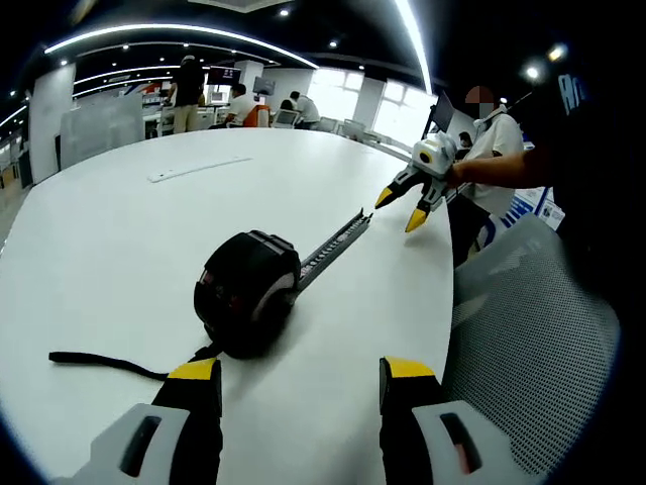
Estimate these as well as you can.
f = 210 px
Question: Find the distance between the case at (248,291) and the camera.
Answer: The camera is 0.12 meters from the case at (248,291).

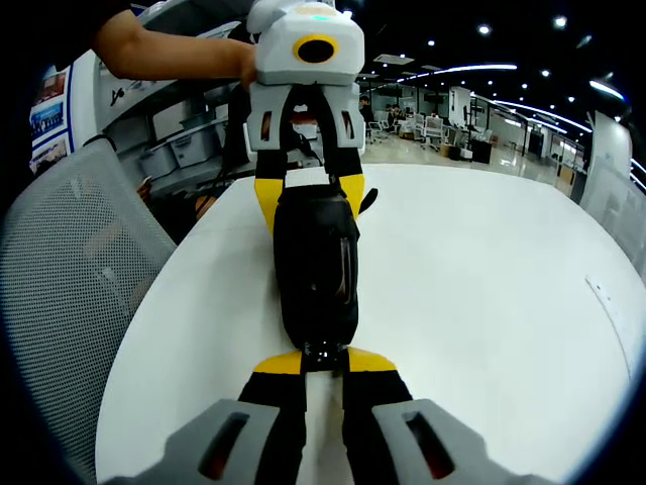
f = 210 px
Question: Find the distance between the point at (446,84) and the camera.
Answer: The camera is 3.88 meters from the point at (446,84).

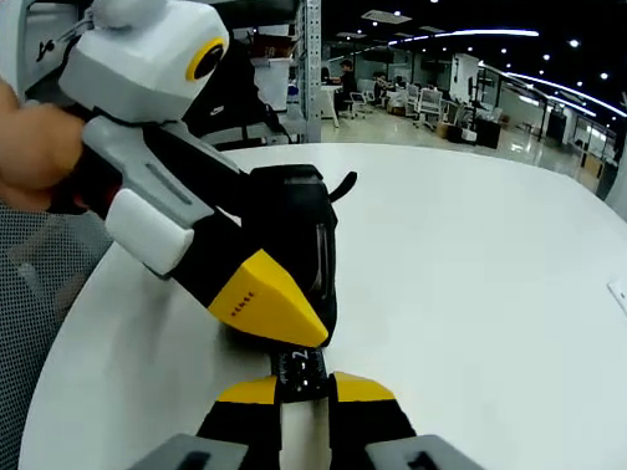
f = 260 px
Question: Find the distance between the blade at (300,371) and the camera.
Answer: The camera is 0.12 meters from the blade at (300,371).

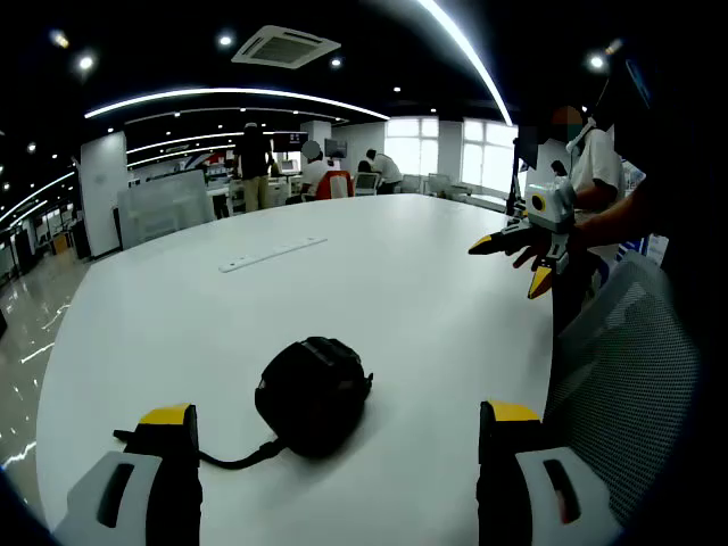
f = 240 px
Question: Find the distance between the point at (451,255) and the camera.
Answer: The camera is 0.54 meters from the point at (451,255).

